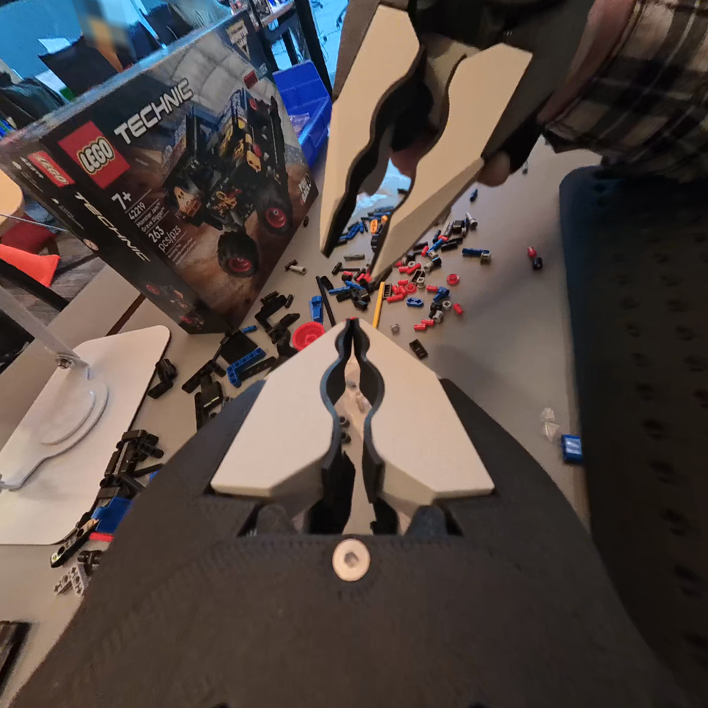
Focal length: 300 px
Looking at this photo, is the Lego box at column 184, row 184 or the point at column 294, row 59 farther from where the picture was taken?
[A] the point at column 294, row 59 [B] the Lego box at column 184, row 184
[A]
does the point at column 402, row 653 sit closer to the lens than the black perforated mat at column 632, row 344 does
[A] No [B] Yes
[B]
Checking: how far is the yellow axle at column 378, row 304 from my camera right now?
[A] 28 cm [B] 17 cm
[A]
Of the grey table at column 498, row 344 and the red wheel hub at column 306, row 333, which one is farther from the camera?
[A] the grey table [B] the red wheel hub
[B]
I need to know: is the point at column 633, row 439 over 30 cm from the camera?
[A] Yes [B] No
[B]
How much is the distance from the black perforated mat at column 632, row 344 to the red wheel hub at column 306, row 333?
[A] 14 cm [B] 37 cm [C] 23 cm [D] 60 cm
[C]
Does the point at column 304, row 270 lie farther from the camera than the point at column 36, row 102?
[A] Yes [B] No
[B]
